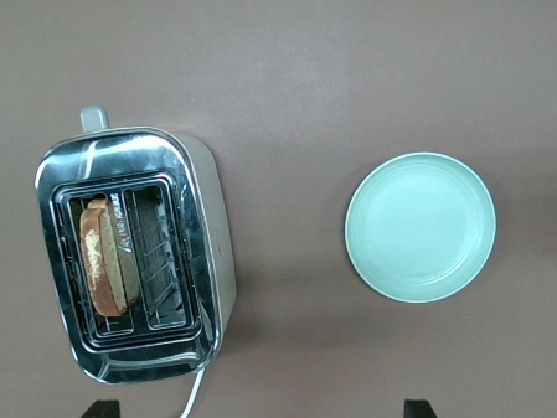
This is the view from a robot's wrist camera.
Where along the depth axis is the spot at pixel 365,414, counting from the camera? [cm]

around 67.2 centimetres

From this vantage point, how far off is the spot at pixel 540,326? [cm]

around 65.5 centimetres

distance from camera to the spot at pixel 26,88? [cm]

around 62.3 centimetres

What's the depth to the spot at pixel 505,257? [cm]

around 64.3 centimetres

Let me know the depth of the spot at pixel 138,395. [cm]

around 67.0 centimetres

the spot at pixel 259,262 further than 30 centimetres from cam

yes

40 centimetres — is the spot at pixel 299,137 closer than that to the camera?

no

